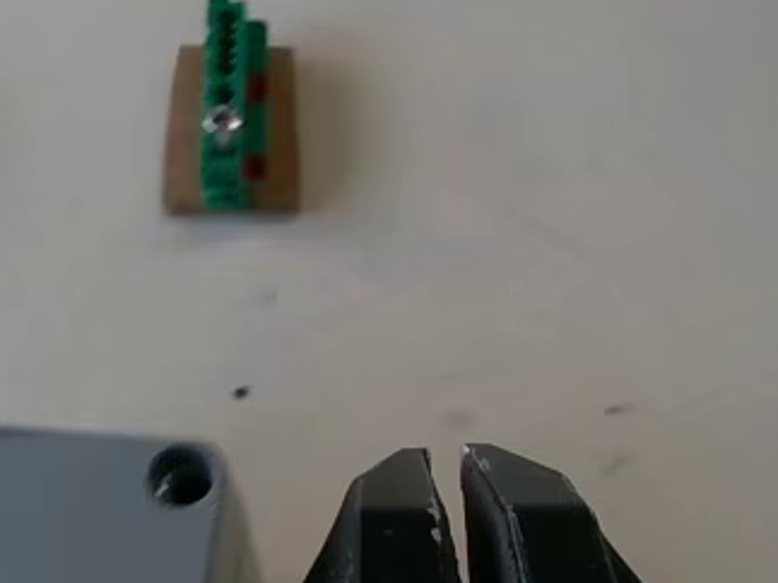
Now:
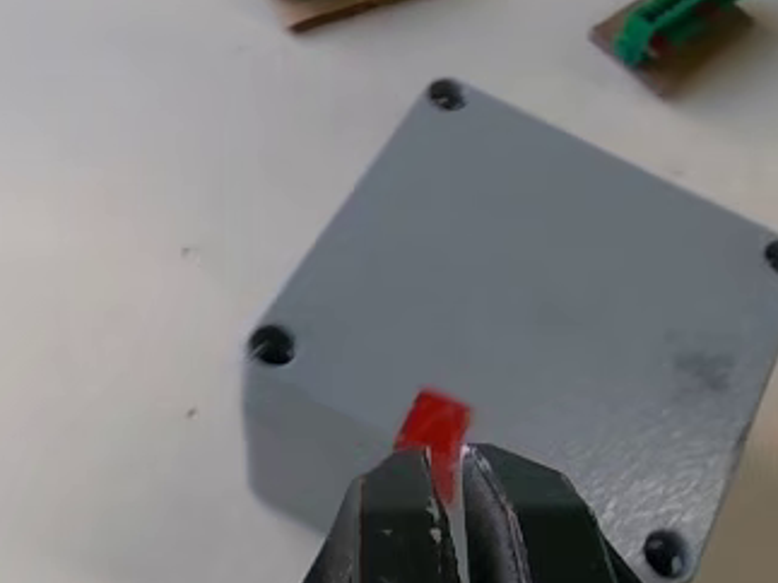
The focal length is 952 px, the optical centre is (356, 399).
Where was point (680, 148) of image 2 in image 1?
[262, 267]
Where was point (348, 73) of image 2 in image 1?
out of view
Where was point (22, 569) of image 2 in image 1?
out of view
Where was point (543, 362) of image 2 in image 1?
out of view
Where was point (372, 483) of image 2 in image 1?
on the gripper
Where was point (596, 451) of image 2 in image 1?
out of view
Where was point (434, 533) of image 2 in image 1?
on the gripper
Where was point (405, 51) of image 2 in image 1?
out of view
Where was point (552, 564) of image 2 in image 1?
on the gripper
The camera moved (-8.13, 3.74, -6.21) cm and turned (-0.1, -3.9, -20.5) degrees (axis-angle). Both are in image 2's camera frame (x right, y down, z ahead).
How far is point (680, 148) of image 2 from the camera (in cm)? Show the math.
In image 1: (262, 267)
Lens distortion: small
Without the rotation = (262, 267) rotated by (0.1, 3.9, 20.5) degrees = (378, 253)
Shift in x = 378 - 680 = -302 px
Pixels from centre = 378 - 356 = 22 px
Depth = (focal length * move right - pixels from centre * move ahead) / shift = (952 * (-8.13) - 22 * (-6.21)) / (-302) = (-7739.76 - (-136.62)) / (-302) = -7603.14 / (-302) = 25.2 cm
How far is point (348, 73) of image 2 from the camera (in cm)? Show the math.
In image 1: out of view, so can't triangulate
Estimated depth ≈ 25.1 cm
